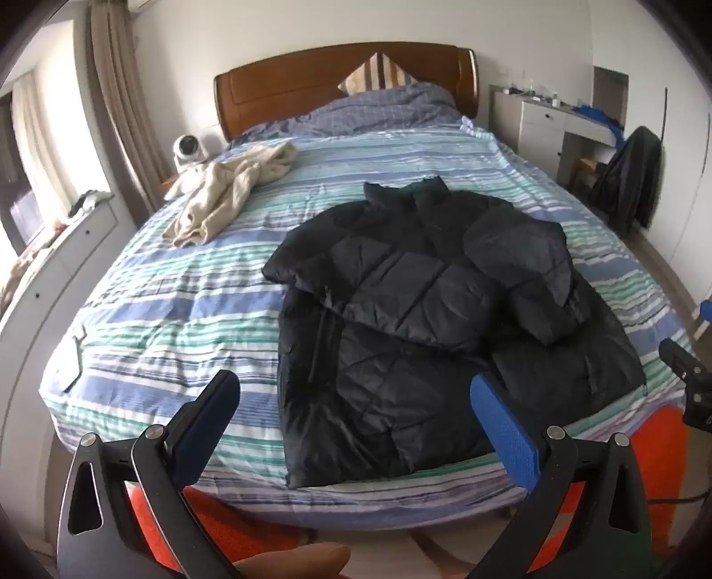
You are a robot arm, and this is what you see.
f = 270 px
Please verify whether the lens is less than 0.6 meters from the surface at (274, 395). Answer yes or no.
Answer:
yes
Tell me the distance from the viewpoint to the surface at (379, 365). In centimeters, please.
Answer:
About 28.2 centimeters from the camera.
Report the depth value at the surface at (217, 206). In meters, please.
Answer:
Estimated at 0.673 meters.
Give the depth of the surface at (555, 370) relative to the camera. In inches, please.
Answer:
Estimated at 9.3 inches.
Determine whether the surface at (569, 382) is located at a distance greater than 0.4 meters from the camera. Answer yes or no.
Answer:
no
